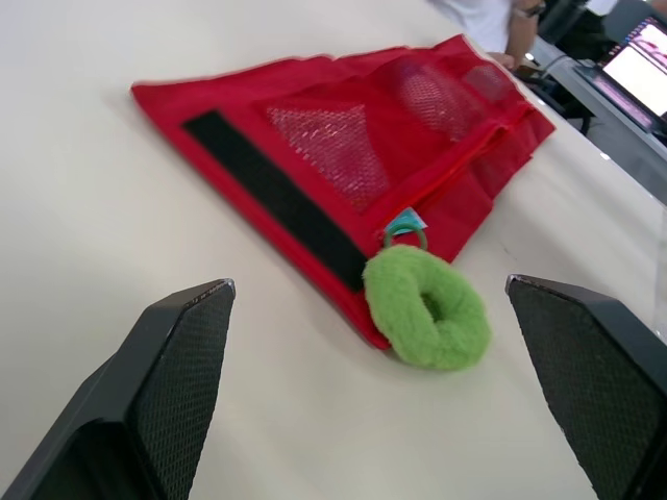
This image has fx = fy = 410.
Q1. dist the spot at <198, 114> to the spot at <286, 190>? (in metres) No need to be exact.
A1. Close to 0.06 metres.

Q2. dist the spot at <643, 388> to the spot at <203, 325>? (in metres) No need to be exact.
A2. Close to 0.07 metres.

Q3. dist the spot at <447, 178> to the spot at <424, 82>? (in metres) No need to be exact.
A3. Close to 0.12 metres.

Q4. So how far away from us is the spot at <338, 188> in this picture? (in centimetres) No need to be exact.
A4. The depth is 22 centimetres.

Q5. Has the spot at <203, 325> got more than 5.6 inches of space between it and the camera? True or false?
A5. false

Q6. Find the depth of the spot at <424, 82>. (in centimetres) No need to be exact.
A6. Around 36 centimetres.

